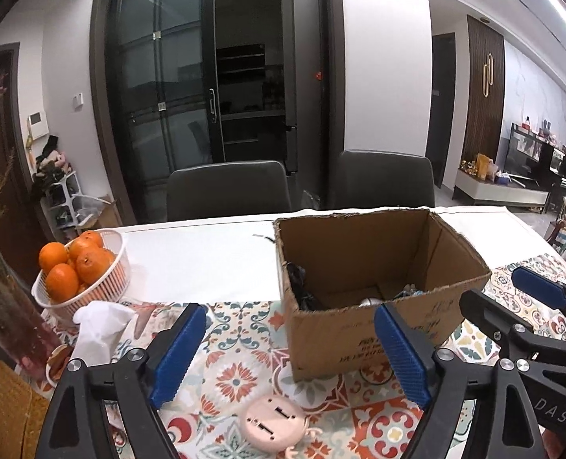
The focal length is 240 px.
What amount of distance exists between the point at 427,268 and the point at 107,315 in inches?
17.88

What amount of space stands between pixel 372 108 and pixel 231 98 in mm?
996

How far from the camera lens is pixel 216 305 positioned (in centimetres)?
37.4

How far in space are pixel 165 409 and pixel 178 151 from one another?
149.6cm

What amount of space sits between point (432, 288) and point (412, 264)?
0.059 meters

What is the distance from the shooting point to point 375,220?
30.7 centimetres

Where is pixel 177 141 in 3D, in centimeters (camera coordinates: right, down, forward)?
(-67.5, -57.1, 137.2)

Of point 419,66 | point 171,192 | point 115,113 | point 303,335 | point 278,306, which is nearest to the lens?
point 303,335

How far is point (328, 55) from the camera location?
1.131 m

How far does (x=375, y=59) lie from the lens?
41.50 inches

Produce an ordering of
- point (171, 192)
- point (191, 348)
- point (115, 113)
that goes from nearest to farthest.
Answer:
point (191, 348)
point (171, 192)
point (115, 113)

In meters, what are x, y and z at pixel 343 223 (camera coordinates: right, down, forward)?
(0.078, -0.008, 0.305)

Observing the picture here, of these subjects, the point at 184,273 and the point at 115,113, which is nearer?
the point at 184,273

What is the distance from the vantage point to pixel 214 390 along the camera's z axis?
0.817ft

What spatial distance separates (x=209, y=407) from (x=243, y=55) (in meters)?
1.864

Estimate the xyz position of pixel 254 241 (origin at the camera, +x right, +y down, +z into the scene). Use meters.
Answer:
(-0.063, 0.027, 0.529)

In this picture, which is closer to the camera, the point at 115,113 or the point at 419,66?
the point at 419,66

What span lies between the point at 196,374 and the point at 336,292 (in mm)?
248

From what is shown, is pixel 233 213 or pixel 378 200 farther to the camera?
pixel 378 200

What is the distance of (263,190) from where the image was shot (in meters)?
0.670

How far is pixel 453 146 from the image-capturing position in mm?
2240

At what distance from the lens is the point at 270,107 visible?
1625 millimetres

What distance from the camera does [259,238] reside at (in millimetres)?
538
